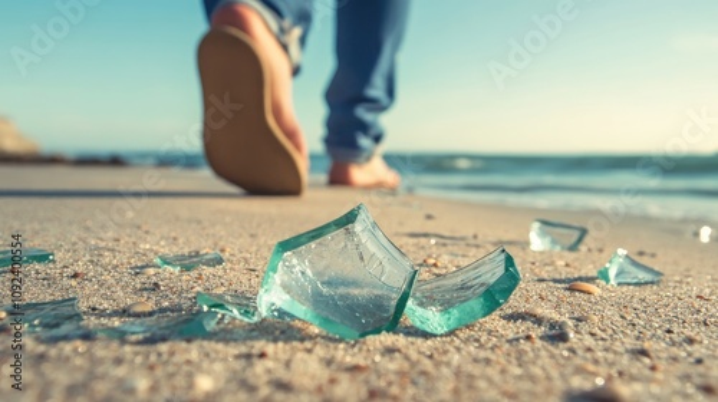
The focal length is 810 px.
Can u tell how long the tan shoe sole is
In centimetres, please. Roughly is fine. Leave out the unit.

25

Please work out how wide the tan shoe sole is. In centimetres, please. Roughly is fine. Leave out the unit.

10

